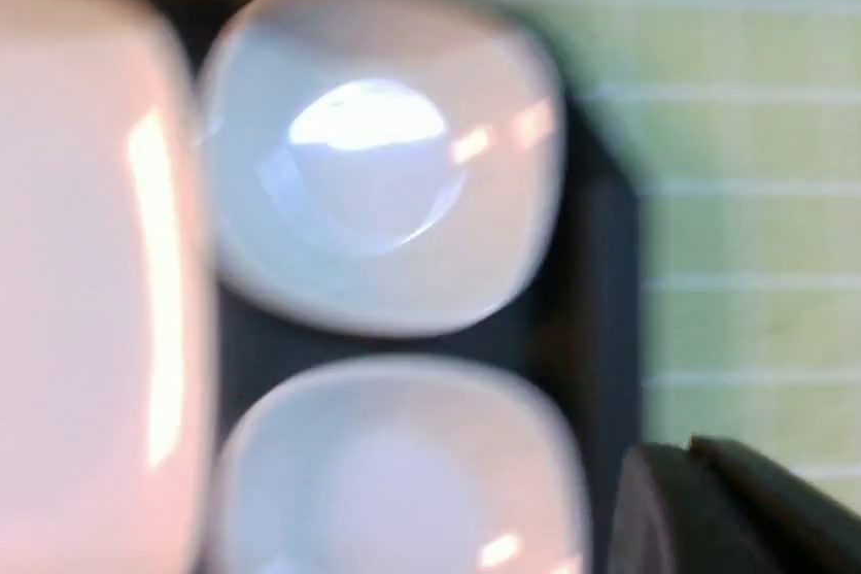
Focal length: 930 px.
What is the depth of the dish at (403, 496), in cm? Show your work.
Actual size ≈ 12.8 cm
Edges: (216, 489), (585, 489)
Size in pixels = 585 - 216 = 369 px
Distance from the camera = focal length · actual size / size in pixels = 930 · 12.8 / 369 = 32.3 cm
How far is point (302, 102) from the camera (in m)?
0.324
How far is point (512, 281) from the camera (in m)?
0.327
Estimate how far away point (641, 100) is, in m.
0.344
